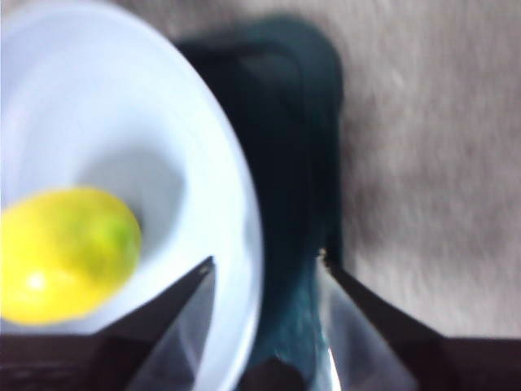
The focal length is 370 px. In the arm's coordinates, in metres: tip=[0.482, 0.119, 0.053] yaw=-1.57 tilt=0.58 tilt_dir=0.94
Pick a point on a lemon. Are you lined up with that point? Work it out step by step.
Lemon: at (66, 253)
Spot straight below the gripper: (301, 265)
Gap right in the picture ≈ -0.067 m
Gap up in the picture ≈ 0.007 m
Picture right, in the arm's axes = (cos(yaw), sin(yaw)) = (cos(-1.57), sin(-1.57)) = (0.001, -1.000)
Picture up, in the arm's axes = (-sin(yaw), cos(yaw)) = (1.000, 0.001)
Move = gap right × picture right + gap up × picture up = -0.067 × (0.001, -1.000) + 0.007 × (1.000, 0.001) = (0.007, 0.067) m
Target = tip + move = (0.482, 0.119) + (0.007, 0.067) = (0.489, 0.186) m
Length of the move = √(0.007² + 0.067²) = 0.067 m
Lined up (within 0.02 m)? 0.067 ≥ 0.02, so no
